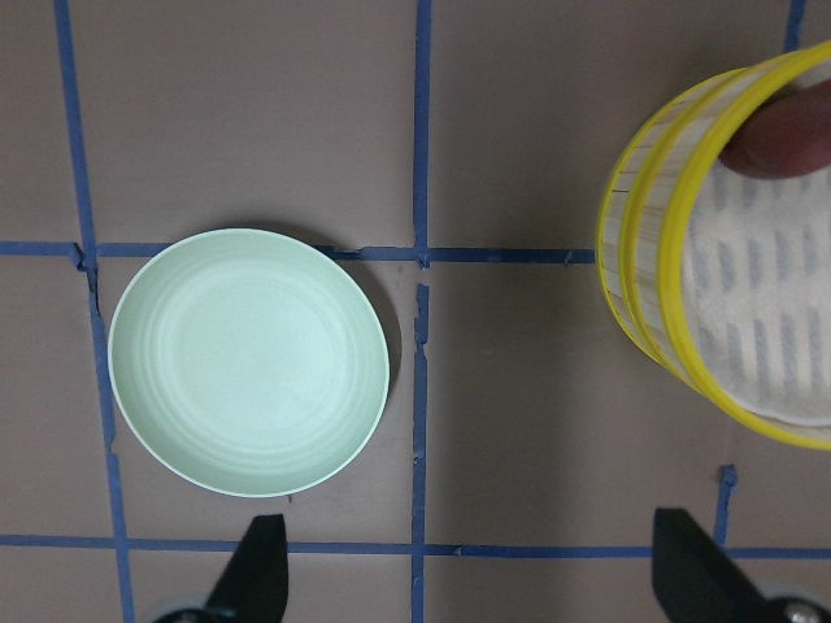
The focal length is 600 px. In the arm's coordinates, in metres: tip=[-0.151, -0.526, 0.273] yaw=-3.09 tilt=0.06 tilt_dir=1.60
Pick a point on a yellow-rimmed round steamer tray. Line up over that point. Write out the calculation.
Yellow-rimmed round steamer tray: at (658, 174)
Spot straight below the gripper: (438, 324)
Offset right in the picture ~ 0.126 m
Offset up in the picture ~ 0.102 m
Picture right, in the arm's axes = (cos(yaw), sin(yaw)) = (cos(-3.09), sin(-3.09)) = (-0.999, -0.052)
Picture up, in the arm's axes = (-sin(yaw), cos(yaw)) = (0.052, -0.999)
Move = offset right * picture right + offset up * picture up = 0.126 * (-0.999, -0.052) + 0.102 * (0.052, -0.999) = (-0.121, -0.108) m
Goal = tip + move = (-0.151, -0.526) + (-0.121, -0.108) = (-0.272, -0.634) m
Distance to move = sqrt((-0.121)**2 + (-0.108)**2) = 0.162 m
Lined up before the move (within 0.02 m)? 0.162 >= 0.02, so no
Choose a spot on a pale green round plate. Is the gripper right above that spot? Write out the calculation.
Pale green round plate: at (249, 362)
Spot straight below the gripper: (438, 324)
Offset right in the picture ~ -0.144 m
Offset up in the picture ~ -0.027 m
Picture right, in the arm's axes = (cos(yaw), sin(yaw)) = (cos(-3.09), sin(-3.09)) = (-0.999, -0.052)
Picture up, in the arm's axes = (-sin(yaw), cos(yaw)) = (0.052, -0.999)
Move = offset right * picture right + offset up * picture up = -0.144 * (-0.999, -0.052) + (-0.027) * (0.052, -0.999) = (0.142, 0.034) m
Goal = tip + move = (-0.151, -0.526) + (0.142, 0.034) = (-0.009, -0.492) m
Distance to move = sqrt(0.142**2 + 0.034**2) = 0.146 m
Lined up (within 0.02 m)? 0.146 >= 0.02, so no
